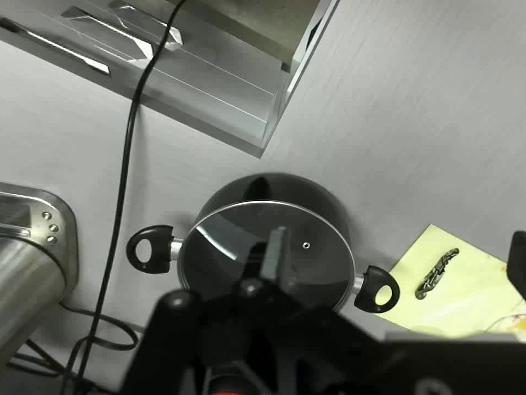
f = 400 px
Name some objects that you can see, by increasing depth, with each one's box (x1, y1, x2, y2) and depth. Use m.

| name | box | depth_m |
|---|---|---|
| black cooking pot | [127, 173, 400, 313] | 0.510 |
| small dark metal object | [415, 249, 460, 300] | 0.716 |
| black power cable | [7, 303, 139, 394] | 0.831 |

